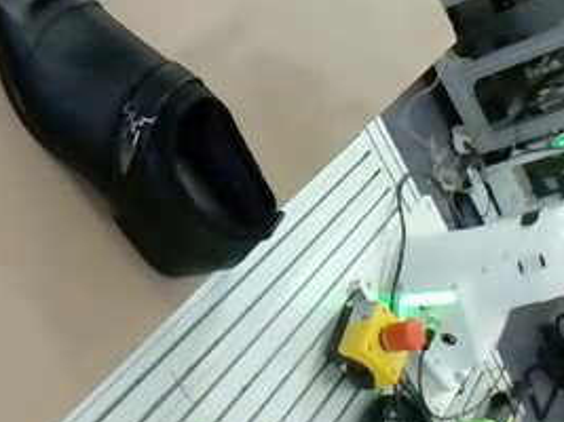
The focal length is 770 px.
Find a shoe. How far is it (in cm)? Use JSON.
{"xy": [123, 114], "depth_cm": 48.8}
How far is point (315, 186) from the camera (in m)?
0.945
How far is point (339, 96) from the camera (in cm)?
77.9
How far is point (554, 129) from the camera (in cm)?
270.2
